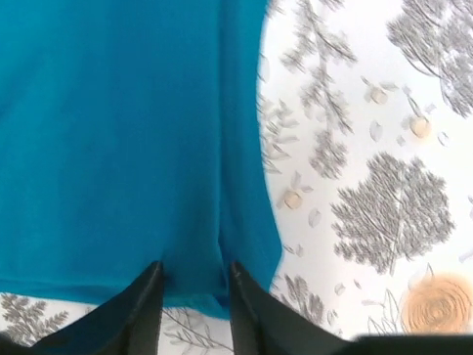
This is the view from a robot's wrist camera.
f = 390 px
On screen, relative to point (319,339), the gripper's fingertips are higher.
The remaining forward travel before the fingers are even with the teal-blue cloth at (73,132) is 5 cm.
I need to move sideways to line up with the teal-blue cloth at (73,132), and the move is 5 cm to the left.
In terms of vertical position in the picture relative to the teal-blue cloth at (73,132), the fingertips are further down.
